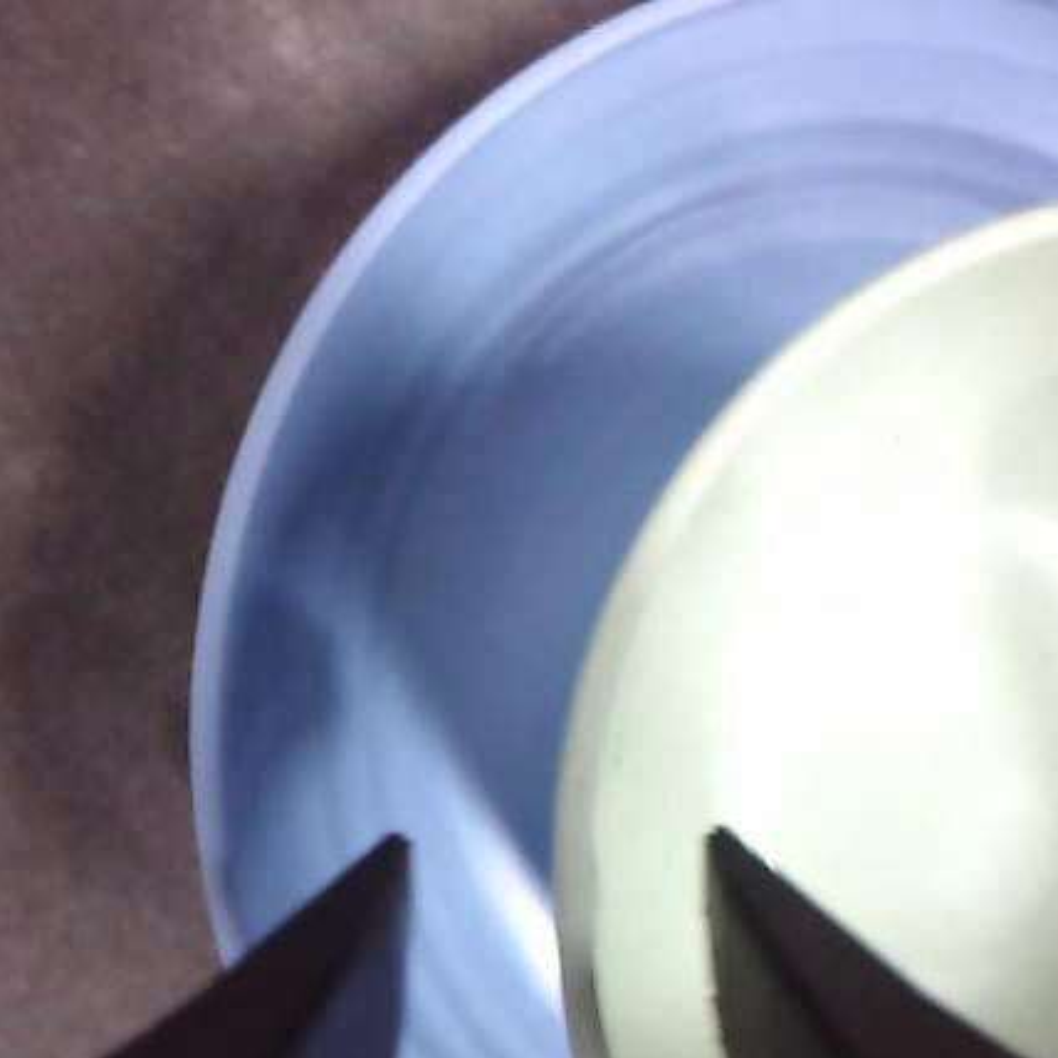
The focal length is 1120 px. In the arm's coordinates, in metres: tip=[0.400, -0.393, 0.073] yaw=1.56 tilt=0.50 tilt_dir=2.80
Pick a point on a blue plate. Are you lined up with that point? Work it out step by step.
Blue plate: pixel (512, 352)
Spot straight below the gripper: (571, 864)
Error right in the picture: about -0.003 m
Error up in the picture: about 0.068 m
Picture right, in the arm's axes = (cos(yaw), sin(yaw)) = (cos(1.56), sin(1.56)) = (0.011, 1.000)
Picture up, in the arm's axes = (-sin(yaw), cos(yaw)) = (-1.000, 0.011)
Move = error right * picture right + error up * picture up = -0.003 * (0.011, 1.000) + 0.068 * (-1.000, 0.011) = (-0.068, -0.002) m
Target = tip + move = (0.400, -0.393) + (-0.068, -0.002) = (0.332, -0.395) m
Distance to move = sqrt((-0.068)^2 + (-0.002)^2) = 0.068 m
Lined up (within 0.02 m)? 0.068 >= 0.02, so no
